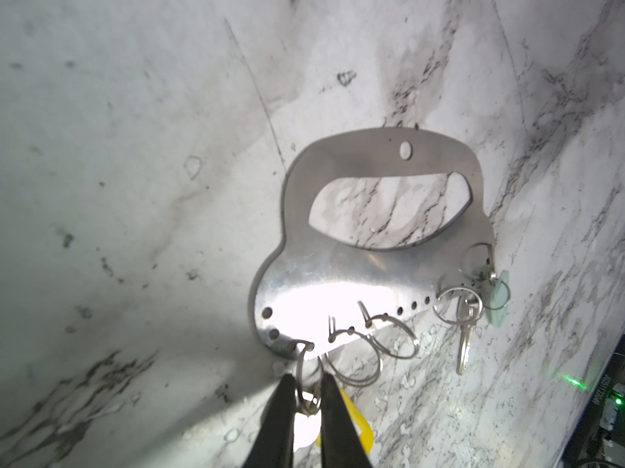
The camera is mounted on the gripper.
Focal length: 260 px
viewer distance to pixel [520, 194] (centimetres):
17.8
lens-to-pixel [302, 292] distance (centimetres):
10.1
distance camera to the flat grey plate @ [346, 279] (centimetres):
11.2
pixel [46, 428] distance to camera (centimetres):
6.6
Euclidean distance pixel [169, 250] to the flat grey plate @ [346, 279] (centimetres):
6.8
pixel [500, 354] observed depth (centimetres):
19.3
